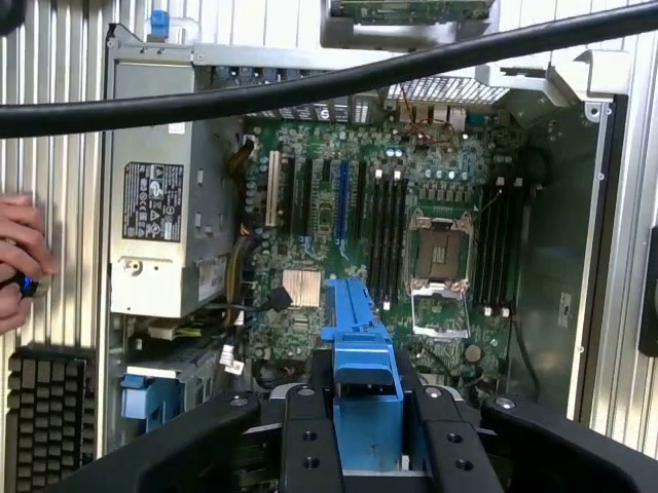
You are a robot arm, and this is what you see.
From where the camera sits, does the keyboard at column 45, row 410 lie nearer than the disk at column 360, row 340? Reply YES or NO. NO
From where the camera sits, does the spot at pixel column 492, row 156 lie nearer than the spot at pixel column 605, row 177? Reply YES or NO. NO
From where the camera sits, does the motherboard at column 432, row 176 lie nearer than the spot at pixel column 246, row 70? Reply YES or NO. NO
